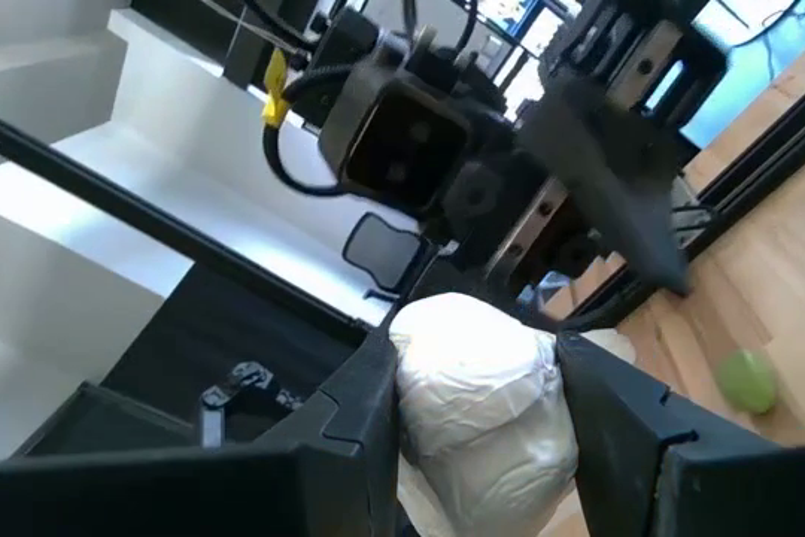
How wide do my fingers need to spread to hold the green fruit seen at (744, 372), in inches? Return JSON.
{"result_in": 1.8}
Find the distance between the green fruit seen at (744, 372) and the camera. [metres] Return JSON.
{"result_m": 0.421}
